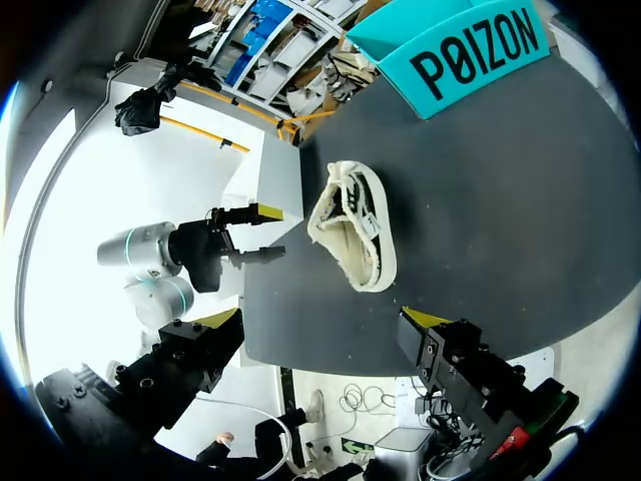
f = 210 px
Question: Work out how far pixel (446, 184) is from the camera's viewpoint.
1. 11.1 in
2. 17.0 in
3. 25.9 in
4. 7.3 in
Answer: 1

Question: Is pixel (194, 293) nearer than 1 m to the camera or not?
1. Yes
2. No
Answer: 2

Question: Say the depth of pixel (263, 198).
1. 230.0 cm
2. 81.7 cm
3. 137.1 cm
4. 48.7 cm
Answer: 4

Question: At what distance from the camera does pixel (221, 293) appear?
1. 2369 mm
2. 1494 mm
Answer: 2

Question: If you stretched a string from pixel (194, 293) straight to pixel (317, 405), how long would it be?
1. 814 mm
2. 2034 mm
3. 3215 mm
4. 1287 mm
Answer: 4

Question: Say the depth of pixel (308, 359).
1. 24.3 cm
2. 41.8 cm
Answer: 2

